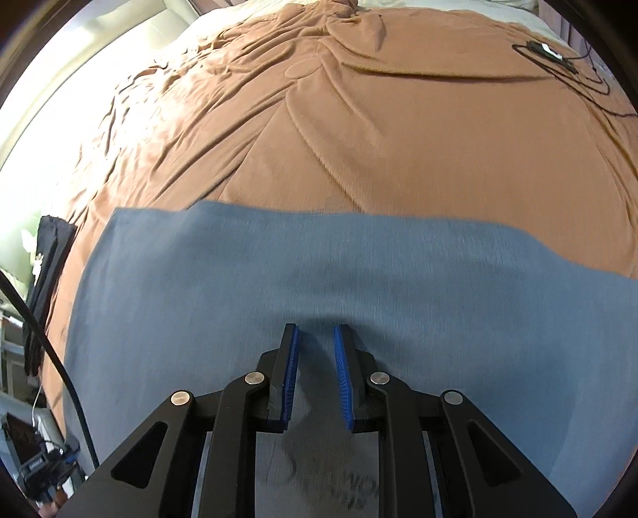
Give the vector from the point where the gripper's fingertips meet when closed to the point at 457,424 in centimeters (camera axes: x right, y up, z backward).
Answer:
(4.0, -0.8, 7.2)

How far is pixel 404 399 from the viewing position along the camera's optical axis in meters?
0.071

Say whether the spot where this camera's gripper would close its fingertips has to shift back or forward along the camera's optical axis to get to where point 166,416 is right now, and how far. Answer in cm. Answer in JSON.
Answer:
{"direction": "back", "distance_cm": 7.3}

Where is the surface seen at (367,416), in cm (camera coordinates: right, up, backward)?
(1.6, -4.4, -7.0)

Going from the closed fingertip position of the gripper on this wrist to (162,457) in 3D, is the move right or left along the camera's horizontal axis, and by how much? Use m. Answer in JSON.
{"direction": "left", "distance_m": 0.041}

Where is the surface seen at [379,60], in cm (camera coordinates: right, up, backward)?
(7.5, 26.2, -22.2)

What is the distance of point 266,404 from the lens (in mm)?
74

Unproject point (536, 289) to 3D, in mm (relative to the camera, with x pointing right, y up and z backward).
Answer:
(120, -8, -101)

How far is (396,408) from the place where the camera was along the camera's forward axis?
0.067m

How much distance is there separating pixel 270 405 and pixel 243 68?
48.9 cm

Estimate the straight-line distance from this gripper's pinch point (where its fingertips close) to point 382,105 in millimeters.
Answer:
222

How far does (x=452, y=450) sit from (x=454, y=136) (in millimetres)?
214

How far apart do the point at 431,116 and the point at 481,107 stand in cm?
5.8

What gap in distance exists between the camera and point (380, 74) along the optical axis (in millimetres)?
218

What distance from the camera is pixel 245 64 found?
326 millimetres

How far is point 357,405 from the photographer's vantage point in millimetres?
74

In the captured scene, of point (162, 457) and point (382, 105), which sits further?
point (382, 105)

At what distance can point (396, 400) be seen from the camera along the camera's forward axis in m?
0.070

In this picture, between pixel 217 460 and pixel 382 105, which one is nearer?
pixel 217 460

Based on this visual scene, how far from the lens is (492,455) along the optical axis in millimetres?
46

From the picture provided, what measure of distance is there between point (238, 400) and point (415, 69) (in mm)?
330

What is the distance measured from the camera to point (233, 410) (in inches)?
2.53

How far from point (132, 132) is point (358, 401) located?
607 millimetres
